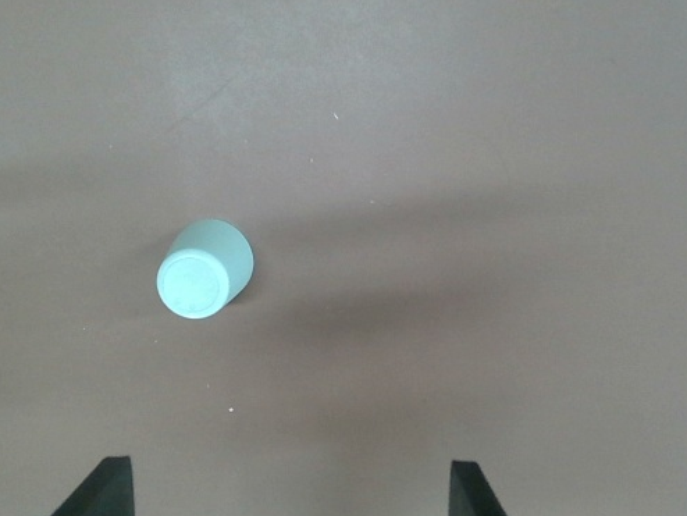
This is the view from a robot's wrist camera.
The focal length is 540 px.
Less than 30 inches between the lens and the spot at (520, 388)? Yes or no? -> Yes.
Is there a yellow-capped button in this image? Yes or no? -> No.
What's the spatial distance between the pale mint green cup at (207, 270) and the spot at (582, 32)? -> Around 14.3 inches, point to point.
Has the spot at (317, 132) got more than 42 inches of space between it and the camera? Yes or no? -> No.
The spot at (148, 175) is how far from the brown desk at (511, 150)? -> 12.6 inches
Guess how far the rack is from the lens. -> I can't spot any rack.
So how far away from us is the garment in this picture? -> I can't tell, because I don't see any garment.
